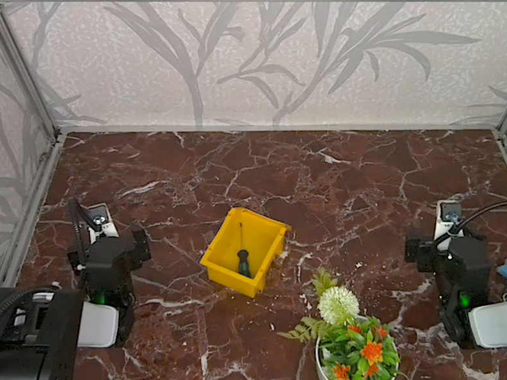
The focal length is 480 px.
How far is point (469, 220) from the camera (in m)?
0.801
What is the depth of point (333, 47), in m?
1.096
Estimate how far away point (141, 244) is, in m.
0.890
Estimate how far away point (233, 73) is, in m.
1.146
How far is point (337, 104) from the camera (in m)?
1.231
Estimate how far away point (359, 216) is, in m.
1.073
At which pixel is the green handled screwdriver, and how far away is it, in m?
(244, 266), 0.960 m
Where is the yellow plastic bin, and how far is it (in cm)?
(237, 262), 98.2 cm
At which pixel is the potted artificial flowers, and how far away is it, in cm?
(359, 355), 68.2 cm
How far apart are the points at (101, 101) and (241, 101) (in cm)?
35.6
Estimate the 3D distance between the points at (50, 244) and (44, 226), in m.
0.048
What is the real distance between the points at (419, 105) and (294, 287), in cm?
60.3
